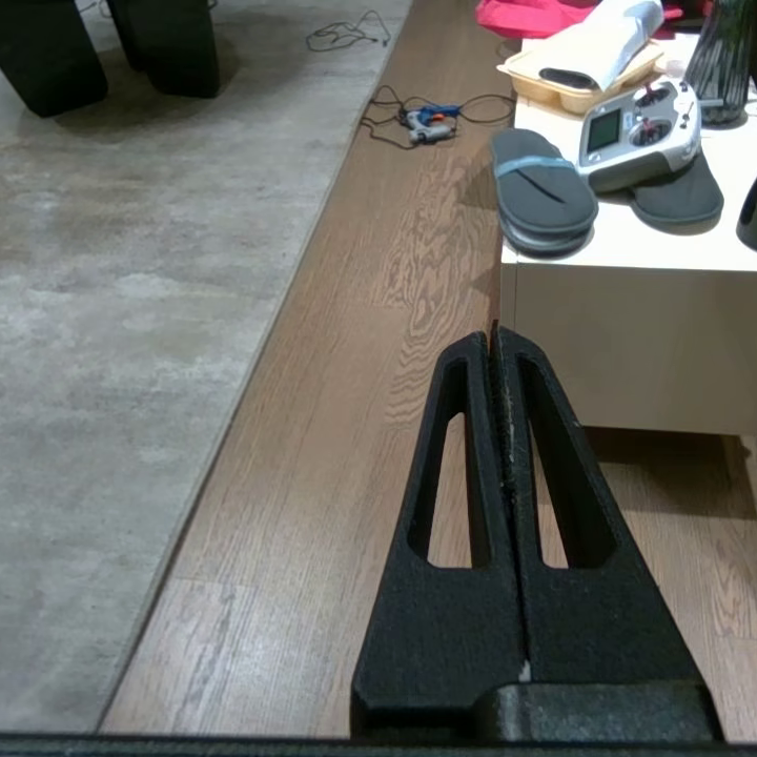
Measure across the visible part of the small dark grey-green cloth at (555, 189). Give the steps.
Actual size ≈ 11.2 cm
Opposite edges: (497, 197), (587, 186)
Size in pixels = √((587 − 497)² + (197 − 186)²) = 91 px
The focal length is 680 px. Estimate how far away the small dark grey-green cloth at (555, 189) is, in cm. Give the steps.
Depth = focal length × actual size / size in pixels = 680 × 11.2 / 91 = 83.7 cm
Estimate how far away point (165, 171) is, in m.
1.794
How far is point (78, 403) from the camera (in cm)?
123.9
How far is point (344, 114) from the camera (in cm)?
196.3
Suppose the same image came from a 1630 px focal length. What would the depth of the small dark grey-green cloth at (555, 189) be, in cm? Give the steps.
Depth = focal length × actual size / size in pixels = 1630 × 11.2 / 91 = 200.6 cm
